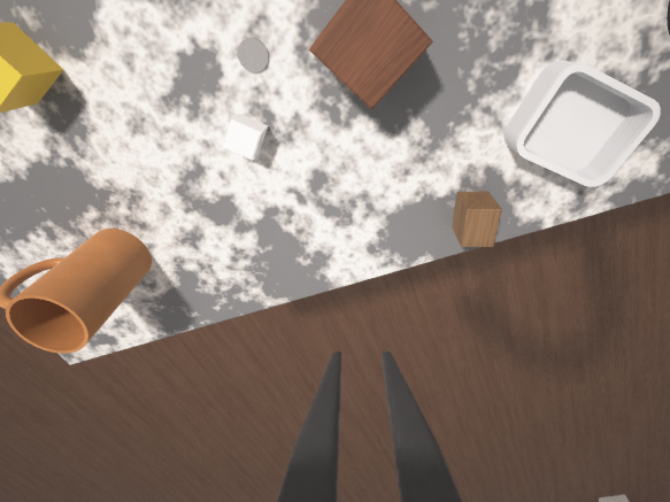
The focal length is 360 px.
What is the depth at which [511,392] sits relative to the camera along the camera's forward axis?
171.8 centimetres

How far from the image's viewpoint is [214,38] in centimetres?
28.5

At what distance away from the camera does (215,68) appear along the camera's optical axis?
0.297 meters

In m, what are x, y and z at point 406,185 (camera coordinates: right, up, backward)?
(0.068, 0.064, -0.343)

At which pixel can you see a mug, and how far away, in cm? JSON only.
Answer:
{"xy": [75, 288], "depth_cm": 31.5}

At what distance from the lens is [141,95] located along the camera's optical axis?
1.026ft

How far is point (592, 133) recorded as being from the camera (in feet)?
0.997

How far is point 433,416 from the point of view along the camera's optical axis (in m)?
1.845

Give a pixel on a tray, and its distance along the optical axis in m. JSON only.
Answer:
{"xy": [580, 122], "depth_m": 0.299}

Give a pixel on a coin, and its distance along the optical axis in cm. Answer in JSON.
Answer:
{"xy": [253, 55], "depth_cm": 28.8}

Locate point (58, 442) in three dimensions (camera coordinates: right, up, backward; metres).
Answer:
(-1.550, -1.067, -2.146)

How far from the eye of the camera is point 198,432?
2023 millimetres

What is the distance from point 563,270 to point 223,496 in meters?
2.377

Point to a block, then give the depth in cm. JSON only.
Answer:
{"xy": [245, 136], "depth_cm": 30.0}

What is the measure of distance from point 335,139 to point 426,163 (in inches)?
3.44

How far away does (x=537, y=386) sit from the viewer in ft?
5.537

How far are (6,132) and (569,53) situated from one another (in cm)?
49.3

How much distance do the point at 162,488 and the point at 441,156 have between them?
110.99 inches
